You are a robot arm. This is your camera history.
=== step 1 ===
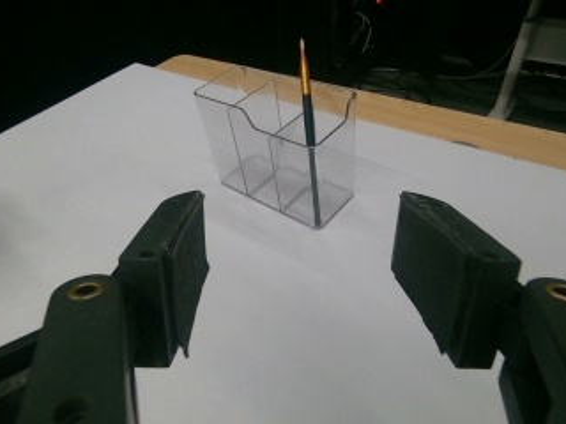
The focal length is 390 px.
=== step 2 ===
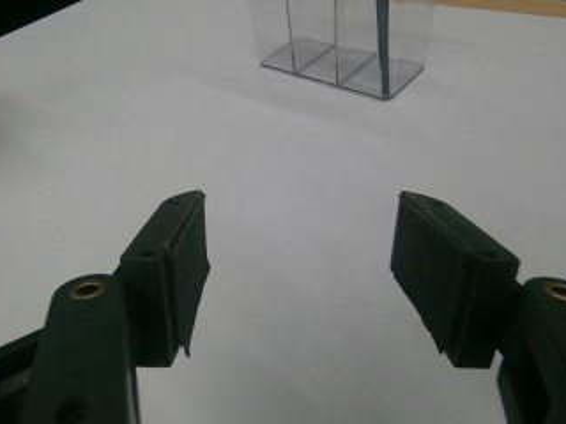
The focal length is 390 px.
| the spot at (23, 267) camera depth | 209 mm |
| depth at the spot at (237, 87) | 315 mm |
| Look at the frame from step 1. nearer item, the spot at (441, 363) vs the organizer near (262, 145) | the spot at (441, 363) |
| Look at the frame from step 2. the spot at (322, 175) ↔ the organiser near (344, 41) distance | 100 mm |
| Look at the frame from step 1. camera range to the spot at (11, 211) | 405 mm |
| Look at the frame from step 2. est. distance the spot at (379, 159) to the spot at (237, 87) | 144 mm |
